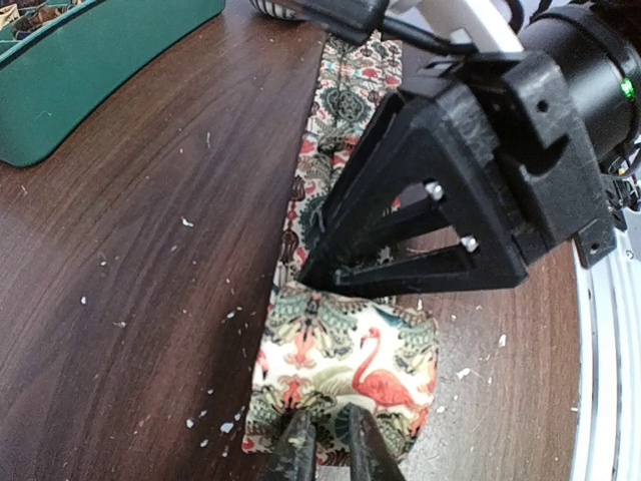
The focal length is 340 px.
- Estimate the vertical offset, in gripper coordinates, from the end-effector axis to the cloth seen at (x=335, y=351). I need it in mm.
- up by 25 millimeters
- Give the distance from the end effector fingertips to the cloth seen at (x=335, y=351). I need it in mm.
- 25 millimeters
